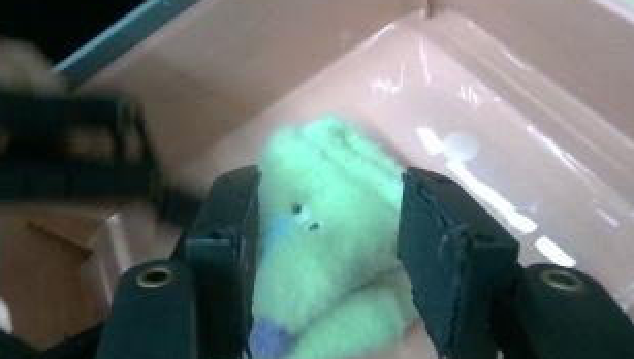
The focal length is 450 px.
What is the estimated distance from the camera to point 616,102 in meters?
0.187

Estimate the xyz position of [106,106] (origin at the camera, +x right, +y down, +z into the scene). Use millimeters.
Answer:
(-48, -17, 99)

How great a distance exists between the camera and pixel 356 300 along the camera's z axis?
0.155 meters

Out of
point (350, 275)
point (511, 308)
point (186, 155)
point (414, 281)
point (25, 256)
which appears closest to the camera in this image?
point (511, 308)

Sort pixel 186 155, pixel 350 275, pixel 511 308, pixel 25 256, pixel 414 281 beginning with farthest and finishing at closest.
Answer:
1. pixel 186 155
2. pixel 25 256
3. pixel 350 275
4. pixel 414 281
5. pixel 511 308

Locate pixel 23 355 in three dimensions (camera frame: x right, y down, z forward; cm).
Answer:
(-3.9, 2.4, 5.7)

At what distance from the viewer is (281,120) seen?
0.799 ft

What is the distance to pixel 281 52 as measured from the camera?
0.749ft

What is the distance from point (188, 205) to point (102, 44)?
0.101 m

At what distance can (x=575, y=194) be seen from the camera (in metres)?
0.188

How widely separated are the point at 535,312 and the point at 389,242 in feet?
0.281

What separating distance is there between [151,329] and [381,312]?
0.110 metres

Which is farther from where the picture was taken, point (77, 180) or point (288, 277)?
point (288, 277)

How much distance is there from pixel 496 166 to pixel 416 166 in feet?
0.112

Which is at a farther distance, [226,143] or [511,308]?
[226,143]

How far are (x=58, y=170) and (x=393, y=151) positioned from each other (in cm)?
14.8

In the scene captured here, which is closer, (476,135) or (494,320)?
(494,320)

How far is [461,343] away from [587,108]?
162 mm

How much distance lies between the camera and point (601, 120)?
0.647 feet

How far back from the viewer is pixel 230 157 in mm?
241

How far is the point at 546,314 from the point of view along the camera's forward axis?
0.065 meters

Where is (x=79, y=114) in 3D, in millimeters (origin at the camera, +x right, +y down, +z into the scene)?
(-54, -15, 99)

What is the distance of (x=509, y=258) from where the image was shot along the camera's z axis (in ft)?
0.246
